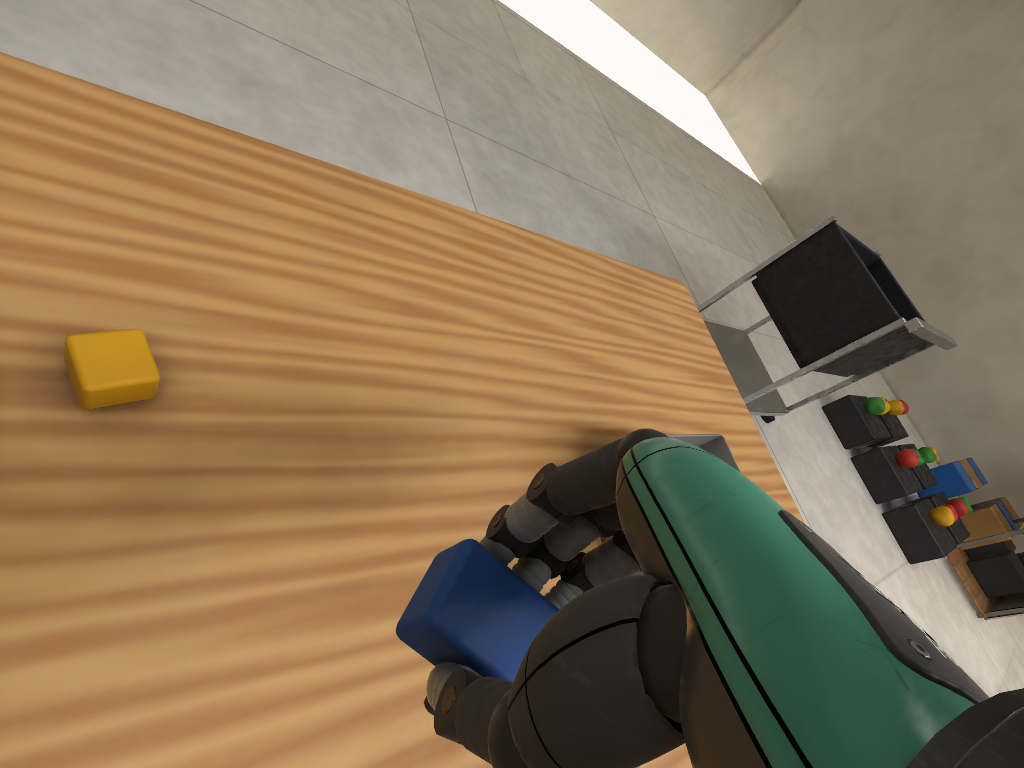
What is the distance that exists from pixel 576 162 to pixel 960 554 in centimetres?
436.9

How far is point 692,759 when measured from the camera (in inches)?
2.94

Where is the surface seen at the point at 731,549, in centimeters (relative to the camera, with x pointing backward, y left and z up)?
(-8.9, -3.8, -2.9)

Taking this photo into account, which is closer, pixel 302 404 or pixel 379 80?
pixel 302 404

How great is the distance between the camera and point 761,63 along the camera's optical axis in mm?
7010

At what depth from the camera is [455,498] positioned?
0.45 m

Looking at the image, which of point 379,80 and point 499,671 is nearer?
point 499,671

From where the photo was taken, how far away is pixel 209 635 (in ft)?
0.99

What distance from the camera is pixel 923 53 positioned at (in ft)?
18.54

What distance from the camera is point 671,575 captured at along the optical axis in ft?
0.31

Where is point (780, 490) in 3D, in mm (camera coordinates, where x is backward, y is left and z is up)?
(-853, -448, -178)

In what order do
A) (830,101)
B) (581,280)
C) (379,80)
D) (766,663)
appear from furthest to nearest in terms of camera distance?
1. (830,101)
2. (379,80)
3. (581,280)
4. (766,663)

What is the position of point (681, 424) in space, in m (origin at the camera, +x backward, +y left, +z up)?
(-0.758, -0.251, -0.060)

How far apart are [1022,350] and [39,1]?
23.716ft

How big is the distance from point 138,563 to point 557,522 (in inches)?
10.52

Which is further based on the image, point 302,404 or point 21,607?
point 302,404

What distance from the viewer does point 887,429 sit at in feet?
13.33

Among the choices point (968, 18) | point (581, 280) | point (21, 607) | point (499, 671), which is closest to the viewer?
point (499, 671)

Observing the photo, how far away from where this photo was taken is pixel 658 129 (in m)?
4.99

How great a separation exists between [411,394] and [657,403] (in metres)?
0.41

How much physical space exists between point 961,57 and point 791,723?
7.94 metres

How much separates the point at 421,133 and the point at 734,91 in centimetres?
681.6

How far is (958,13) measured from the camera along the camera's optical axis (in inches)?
214.19
